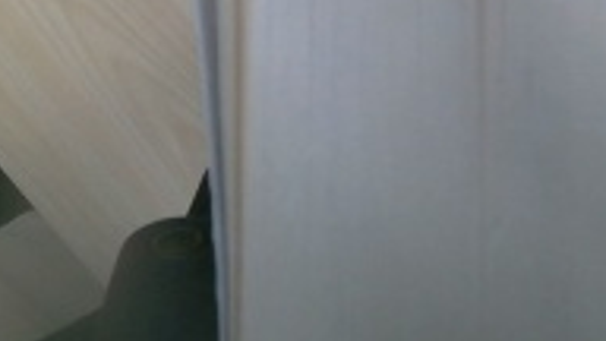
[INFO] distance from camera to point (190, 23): 31.4 centimeters.
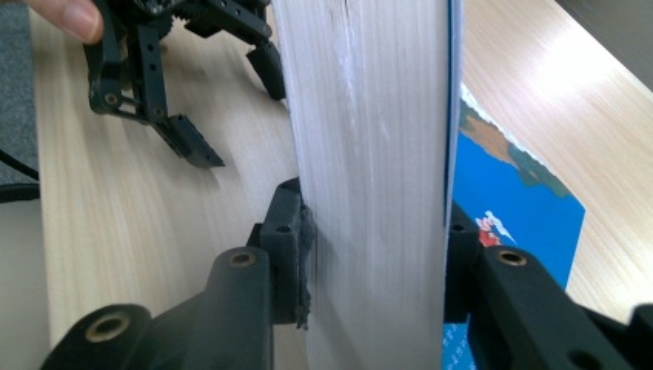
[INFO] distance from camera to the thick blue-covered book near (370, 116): 7.8 centimeters.
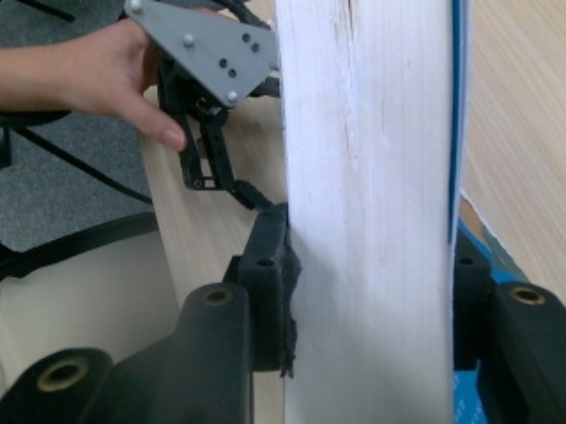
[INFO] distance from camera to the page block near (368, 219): 7.9 centimeters.
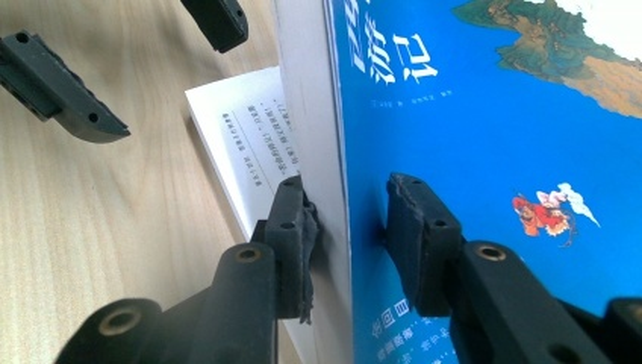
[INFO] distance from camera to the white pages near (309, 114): 8.8 centimeters.
